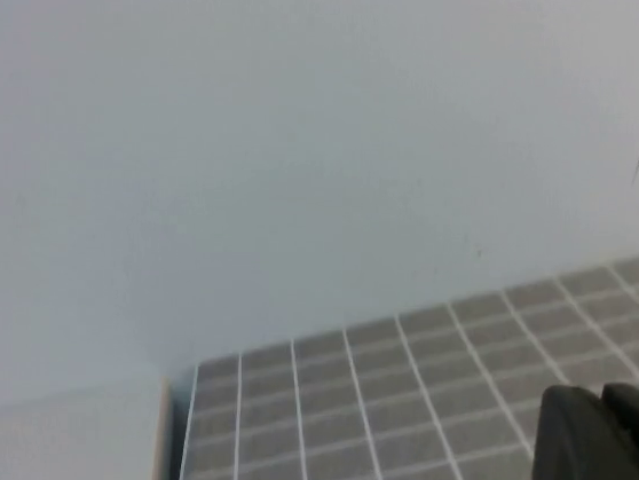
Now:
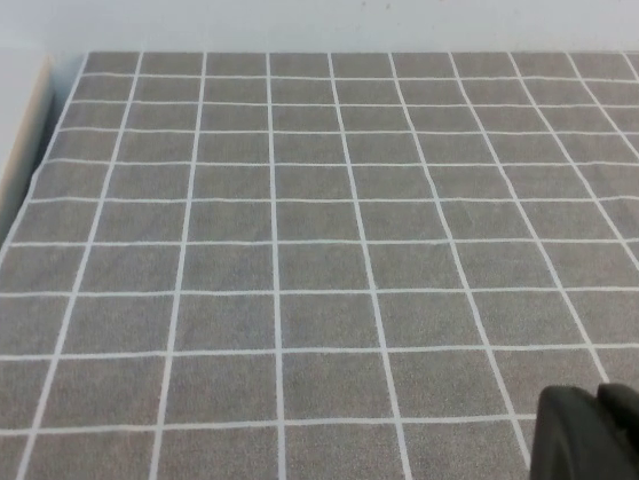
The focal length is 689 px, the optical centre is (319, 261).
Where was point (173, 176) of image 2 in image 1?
[287, 475]
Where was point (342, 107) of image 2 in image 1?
[418, 366]
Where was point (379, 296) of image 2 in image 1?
out of view
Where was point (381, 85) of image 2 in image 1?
[448, 335]
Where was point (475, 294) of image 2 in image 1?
out of view
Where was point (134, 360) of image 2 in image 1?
out of view
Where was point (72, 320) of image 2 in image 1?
out of view
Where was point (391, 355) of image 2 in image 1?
out of view
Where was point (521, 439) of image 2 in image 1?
out of view
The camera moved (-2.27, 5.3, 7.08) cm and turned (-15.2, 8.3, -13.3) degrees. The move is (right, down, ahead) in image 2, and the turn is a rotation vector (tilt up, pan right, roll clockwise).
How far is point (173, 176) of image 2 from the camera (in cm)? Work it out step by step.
Same point in image 1: (287, 475)
Lens distortion: small
Corrected for the turn = (287, 475) rotated by (15.2, -8.3, 13.3) degrees = (163, 265)
Shift in y = 265 - 176 = 89 px
Pixels from centre = 265 - 261 = 4 px
Depth = (focal length · move down - pixels from centre · move ahead) / shift = (689 · 5.3 - 4 · 7.08) / 89 = (3651.7 - 28.32) / 89 = 3623.38 / 89 = 40.7 cm
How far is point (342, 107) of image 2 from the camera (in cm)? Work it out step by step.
Same point in image 1: (418, 366)
Lens distortion: small
Corrected for the turn = (418, 366) rotated by (15.2, -8.3, 13.3) degrees = (312, 191)
Shift in y = 191 - 107 = 84 px
Pixels from centre = 191 - 261 = -70 px
Depth = (focal length · move down - pixels from centre · move ahead) / shift = (689 · 5.3 - (-70) · 7.08) / 84 = (3651.7 - (-495.6)) / 84 = 4147.3 / 84 = 49.4 cm
